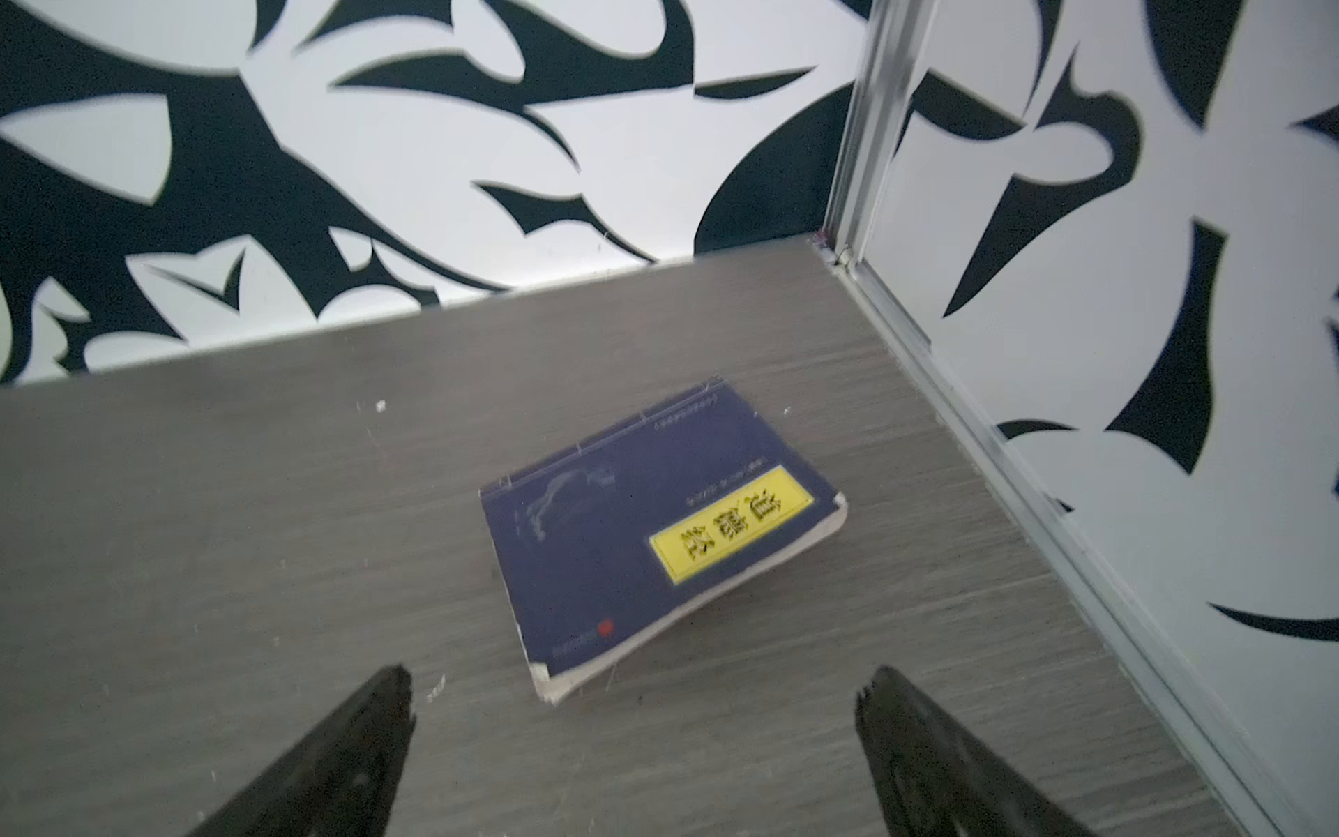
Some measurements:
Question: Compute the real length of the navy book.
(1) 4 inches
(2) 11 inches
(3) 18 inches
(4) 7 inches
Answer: 4

